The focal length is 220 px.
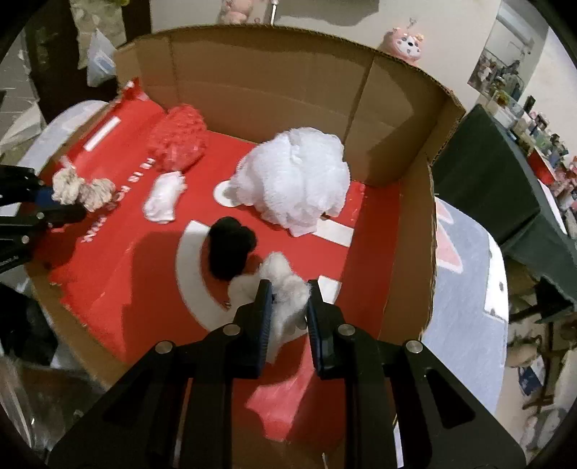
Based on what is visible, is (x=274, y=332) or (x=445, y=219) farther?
(x=445, y=219)

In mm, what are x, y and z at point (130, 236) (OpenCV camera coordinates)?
(-144, 5, 169)

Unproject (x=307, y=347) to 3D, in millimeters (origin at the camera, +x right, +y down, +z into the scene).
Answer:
(15, 85, 146)

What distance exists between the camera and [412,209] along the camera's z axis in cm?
15.7

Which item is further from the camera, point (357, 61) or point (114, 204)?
point (114, 204)

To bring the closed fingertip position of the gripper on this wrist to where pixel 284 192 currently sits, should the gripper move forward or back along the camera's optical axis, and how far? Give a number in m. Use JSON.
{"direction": "forward", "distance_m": 0.026}

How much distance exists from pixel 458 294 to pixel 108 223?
0.374m

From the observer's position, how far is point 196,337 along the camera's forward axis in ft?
0.455

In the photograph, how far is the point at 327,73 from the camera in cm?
15.1

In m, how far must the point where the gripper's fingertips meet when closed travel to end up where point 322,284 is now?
0.053

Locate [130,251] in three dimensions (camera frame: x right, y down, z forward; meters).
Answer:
(-0.138, 0.019, 0.162)

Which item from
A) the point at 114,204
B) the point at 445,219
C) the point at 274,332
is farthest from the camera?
the point at 445,219

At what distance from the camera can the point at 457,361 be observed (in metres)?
0.143

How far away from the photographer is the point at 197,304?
0.151 meters

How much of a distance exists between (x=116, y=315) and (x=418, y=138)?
29.9 centimetres

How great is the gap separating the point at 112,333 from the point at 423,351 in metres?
0.203

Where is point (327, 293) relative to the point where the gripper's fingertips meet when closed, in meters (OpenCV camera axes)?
(0.031, 0.013, 0.041)

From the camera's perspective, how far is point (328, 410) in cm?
11.9

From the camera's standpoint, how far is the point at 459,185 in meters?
0.720

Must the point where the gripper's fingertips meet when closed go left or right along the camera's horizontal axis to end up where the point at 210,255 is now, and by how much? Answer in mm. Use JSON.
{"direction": "left", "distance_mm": 56}

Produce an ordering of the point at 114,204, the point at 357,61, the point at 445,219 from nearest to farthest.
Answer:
1. the point at 357,61
2. the point at 114,204
3. the point at 445,219

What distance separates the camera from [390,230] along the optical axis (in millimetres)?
180

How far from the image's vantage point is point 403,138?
17.0 centimetres

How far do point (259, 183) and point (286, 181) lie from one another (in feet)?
0.064

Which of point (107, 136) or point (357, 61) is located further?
point (107, 136)

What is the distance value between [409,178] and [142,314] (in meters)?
0.258

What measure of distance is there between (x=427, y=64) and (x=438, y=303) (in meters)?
0.998
